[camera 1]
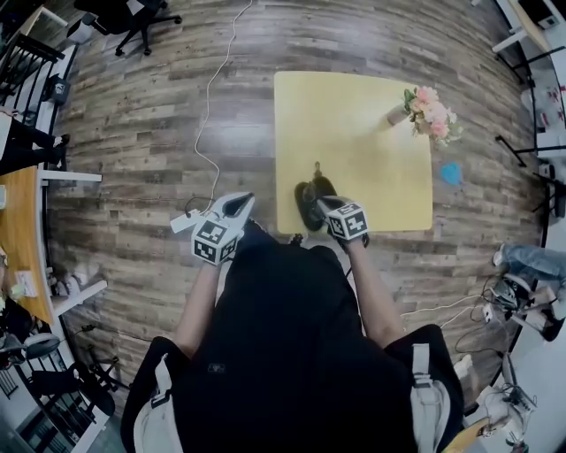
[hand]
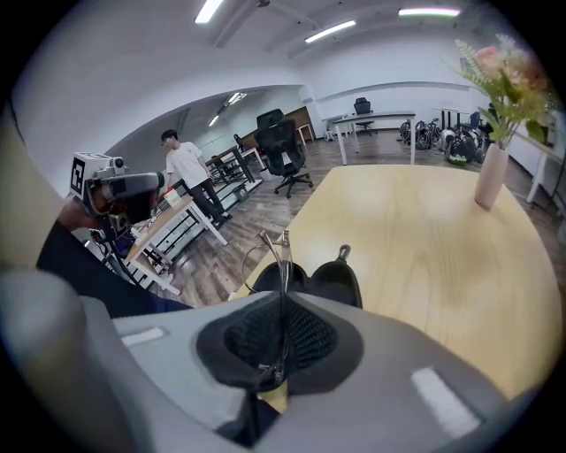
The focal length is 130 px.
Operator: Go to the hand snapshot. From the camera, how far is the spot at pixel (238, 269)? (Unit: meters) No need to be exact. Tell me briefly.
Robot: 1.4 m, roughly.
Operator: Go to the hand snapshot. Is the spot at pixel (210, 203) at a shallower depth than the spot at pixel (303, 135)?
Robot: Yes
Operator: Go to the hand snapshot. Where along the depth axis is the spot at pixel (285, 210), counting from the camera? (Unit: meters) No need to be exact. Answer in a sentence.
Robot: It's about 1.9 m away.
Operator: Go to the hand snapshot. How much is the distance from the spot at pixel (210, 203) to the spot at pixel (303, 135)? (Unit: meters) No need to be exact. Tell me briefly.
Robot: Around 5.1 m.
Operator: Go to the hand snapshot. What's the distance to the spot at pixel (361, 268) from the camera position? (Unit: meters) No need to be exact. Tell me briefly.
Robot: Somewhere near 0.2 m.
